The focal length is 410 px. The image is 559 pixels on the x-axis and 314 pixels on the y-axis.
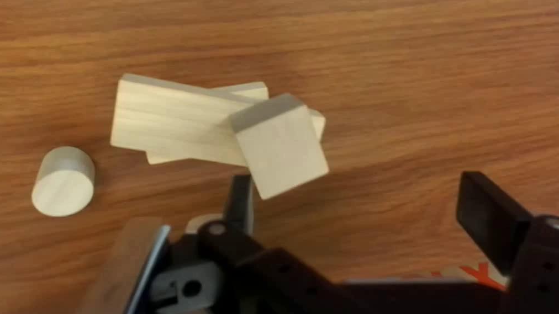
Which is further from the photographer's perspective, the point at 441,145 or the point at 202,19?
the point at 441,145

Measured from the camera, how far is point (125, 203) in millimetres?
211

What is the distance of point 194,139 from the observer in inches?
6.81

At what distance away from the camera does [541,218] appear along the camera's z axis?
0.12m

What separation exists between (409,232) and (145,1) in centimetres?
19.5

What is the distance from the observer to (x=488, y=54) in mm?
214

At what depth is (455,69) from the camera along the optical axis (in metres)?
0.21

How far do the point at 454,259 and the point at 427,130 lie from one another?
0.319 feet

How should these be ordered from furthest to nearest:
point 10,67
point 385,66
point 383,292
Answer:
point 385,66 → point 10,67 → point 383,292

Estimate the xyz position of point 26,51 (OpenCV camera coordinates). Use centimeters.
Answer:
(-10.9, -4.6, 17.7)

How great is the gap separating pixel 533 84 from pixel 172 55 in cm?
19.7

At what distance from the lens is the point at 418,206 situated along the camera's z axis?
0.24 meters

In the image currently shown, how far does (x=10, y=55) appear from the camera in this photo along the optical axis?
6.95 inches

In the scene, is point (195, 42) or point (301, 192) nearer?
point (195, 42)

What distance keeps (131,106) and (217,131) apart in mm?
35

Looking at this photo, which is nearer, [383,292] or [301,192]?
[383,292]

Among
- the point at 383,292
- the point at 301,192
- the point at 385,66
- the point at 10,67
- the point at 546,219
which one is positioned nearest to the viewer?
the point at 383,292

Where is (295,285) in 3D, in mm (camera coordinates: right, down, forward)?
(4, 27, 87)

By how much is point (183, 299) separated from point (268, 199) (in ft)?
0.37

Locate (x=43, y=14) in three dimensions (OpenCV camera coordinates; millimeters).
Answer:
(-99, -60, 173)

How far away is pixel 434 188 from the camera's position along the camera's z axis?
0.24 metres

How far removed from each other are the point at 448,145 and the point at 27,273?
0.24 meters

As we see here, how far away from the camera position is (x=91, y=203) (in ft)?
0.68
